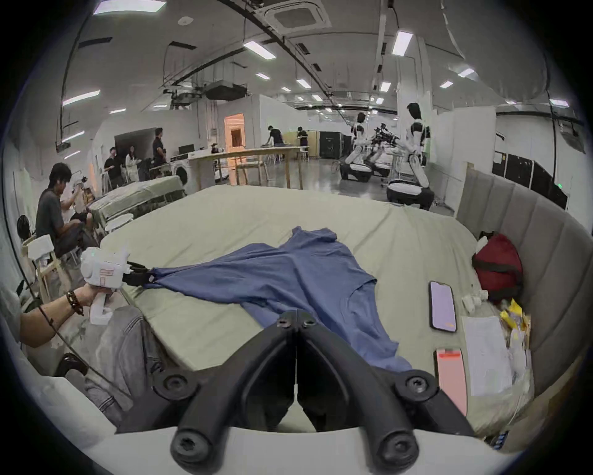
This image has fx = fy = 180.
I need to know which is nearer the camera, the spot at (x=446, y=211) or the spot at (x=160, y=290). The spot at (x=160, y=290).
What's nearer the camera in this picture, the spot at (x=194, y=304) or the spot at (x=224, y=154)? The spot at (x=194, y=304).
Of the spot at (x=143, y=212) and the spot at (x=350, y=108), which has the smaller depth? The spot at (x=143, y=212).
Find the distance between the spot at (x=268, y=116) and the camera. 6.33 m.
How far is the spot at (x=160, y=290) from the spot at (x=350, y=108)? 9.29 m.
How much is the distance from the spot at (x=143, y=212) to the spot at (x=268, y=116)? 6.92 m.
